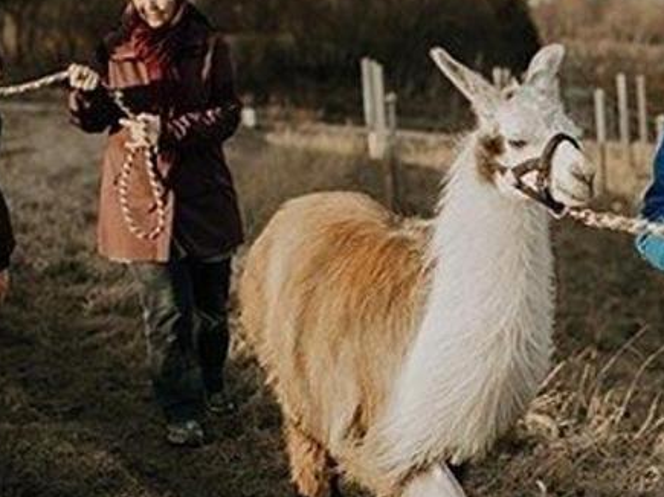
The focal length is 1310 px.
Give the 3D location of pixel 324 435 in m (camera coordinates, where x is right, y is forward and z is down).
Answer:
(-0.02, 4.35, 0.62)

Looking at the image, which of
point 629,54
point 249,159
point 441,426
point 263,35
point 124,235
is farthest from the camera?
point 629,54

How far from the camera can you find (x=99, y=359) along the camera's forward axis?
720cm

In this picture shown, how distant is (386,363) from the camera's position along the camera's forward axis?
399cm

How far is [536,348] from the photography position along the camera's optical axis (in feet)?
12.0

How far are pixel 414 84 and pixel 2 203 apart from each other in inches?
1082

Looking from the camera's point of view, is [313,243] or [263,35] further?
[263,35]

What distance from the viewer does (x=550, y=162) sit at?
11.1ft

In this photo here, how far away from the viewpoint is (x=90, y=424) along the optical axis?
20.1 ft

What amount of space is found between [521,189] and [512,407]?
2.12 feet

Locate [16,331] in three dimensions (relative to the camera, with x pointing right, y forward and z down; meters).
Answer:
(-1.79, 7.70, 0.48)

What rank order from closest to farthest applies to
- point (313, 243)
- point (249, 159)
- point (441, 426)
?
point (441, 426), point (313, 243), point (249, 159)

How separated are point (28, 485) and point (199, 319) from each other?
110 cm

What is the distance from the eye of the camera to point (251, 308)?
200 inches

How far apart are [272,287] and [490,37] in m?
28.5

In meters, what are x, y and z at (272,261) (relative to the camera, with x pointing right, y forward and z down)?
(-0.22, 4.98, 0.05)

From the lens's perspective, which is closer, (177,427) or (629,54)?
(177,427)

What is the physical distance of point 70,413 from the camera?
20.6 feet

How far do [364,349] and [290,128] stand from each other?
1607 cm

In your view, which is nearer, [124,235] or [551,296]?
[551,296]

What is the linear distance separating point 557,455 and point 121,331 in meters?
2.98

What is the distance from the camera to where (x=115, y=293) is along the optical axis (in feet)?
27.0

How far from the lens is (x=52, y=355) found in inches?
285
